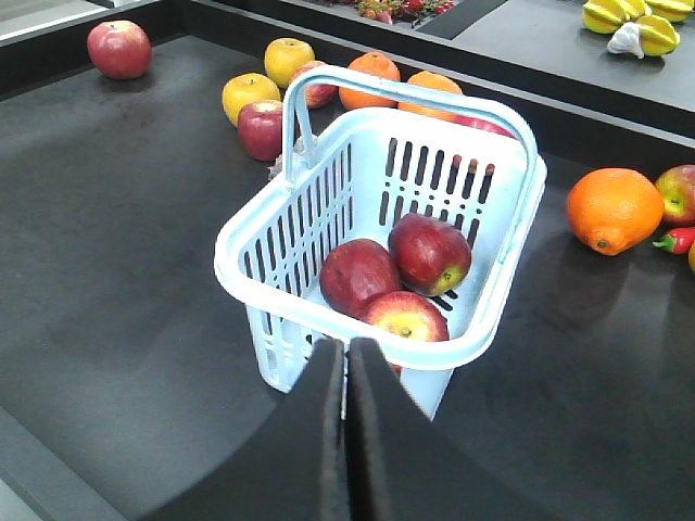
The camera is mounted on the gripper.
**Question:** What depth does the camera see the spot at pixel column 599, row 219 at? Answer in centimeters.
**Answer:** From the lens, the spot at pixel column 599, row 219 is about 58.2 cm away.

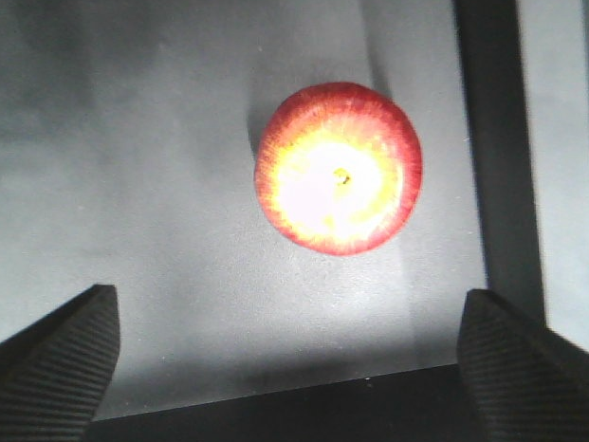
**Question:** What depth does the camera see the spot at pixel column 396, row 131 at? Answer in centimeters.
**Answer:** From the lens, the spot at pixel column 396, row 131 is about 18.6 cm away.

